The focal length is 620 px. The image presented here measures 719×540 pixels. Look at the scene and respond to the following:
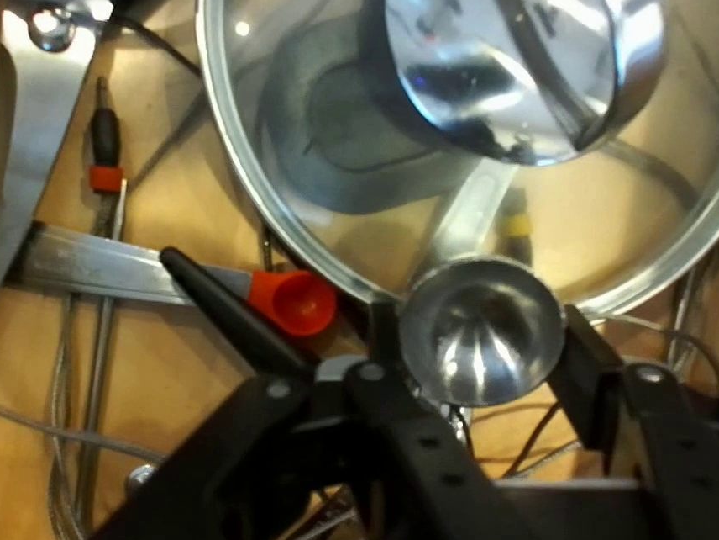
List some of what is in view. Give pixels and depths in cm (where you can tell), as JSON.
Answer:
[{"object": "measuring spoon", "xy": [480, 328], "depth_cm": 15.3}, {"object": "glass lid", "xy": [622, 221]}]

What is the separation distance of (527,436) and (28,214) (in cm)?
16.2

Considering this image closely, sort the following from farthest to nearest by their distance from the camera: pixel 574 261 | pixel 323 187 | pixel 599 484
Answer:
pixel 574 261
pixel 323 187
pixel 599 484

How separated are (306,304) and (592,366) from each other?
8.2 centimetres

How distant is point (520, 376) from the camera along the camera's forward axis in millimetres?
151

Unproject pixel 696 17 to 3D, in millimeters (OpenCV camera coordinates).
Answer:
(101, -76, 186)

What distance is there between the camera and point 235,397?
0.379 feet

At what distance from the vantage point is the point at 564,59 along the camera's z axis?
0.471 ft

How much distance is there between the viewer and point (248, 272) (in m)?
0.180

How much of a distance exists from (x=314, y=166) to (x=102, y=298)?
0.245ft

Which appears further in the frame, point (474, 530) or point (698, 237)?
point (698, 237)

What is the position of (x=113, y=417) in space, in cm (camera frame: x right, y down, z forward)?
(-7.5, 4.5, 18.7)

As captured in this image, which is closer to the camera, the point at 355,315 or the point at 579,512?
the point at 579,512

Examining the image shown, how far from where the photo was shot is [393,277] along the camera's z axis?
0.613 ft

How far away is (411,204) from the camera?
7.21 inches

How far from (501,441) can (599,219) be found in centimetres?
7.6

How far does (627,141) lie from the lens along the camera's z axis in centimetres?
19.2

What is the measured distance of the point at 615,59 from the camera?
0.131m
